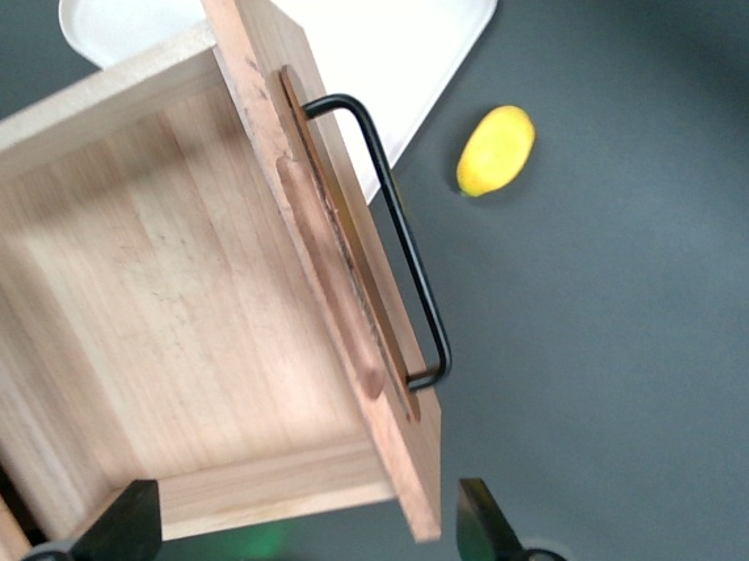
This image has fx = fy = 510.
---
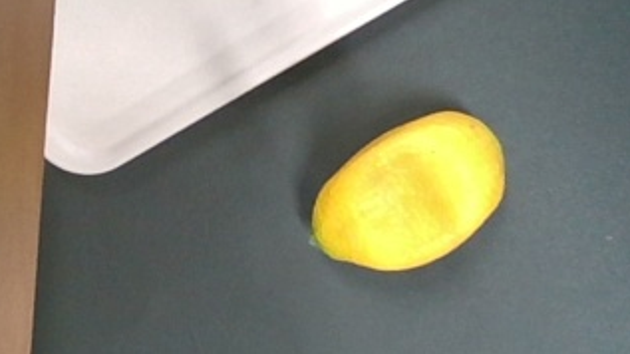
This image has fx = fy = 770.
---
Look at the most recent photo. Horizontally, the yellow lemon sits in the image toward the right.
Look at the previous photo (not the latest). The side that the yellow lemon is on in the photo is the right.
